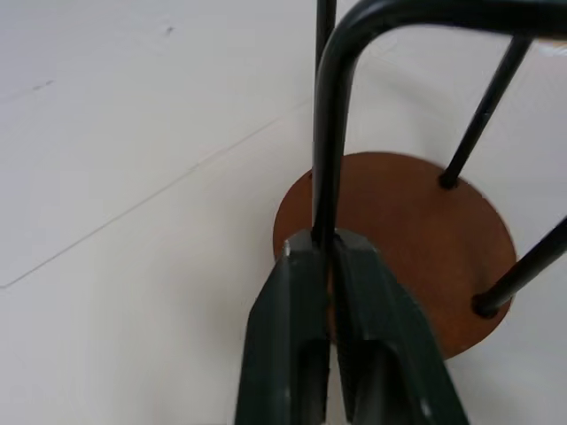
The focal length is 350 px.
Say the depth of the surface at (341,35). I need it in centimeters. 6.0
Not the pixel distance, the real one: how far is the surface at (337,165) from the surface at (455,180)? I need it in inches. 3.6
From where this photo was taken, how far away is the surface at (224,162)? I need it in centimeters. 21.6
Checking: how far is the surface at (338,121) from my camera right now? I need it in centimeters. 6.8
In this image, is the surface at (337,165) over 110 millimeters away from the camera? no
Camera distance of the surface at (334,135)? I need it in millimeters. 70
